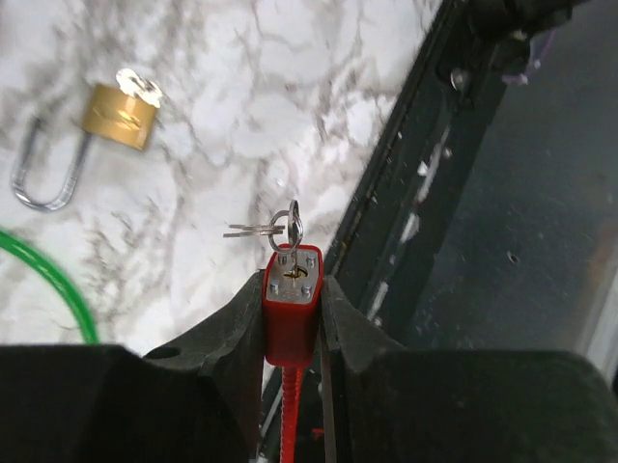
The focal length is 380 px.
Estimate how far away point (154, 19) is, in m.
0.364
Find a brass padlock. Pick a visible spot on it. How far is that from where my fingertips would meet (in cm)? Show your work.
Where the fingertips would meet: pixel (295, 283), depth: about 14.9 cm
Brass padlock: pixel (119, 116), depth: about 34.4 cm
Forward = object depth - fingertip depth = 34.4 - 14.9 = 19.5 cm
Right of the fingertips: about -17.0 cm
Down from the fingertips: about -12.9 cm
Distance = sqrt(forward^2 + right^2 + down^2) = sqrt(19.5^2 + (-17.0)^2 + (-12.9)^2) = 28.9 cm
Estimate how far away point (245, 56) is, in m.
0.398
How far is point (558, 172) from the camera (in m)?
0.585
